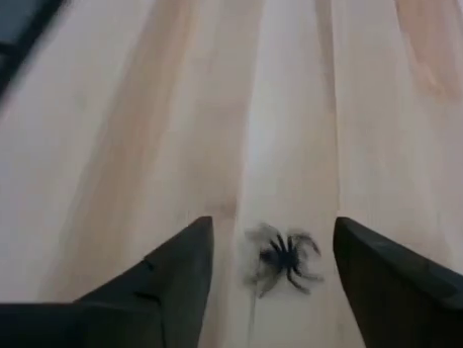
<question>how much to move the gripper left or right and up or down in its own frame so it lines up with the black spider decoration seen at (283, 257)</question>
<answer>Right: 0.3 cm, down: 2.2 cm</answer>
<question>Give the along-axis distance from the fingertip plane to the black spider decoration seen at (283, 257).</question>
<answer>Approx. 2.2 cm</answer>
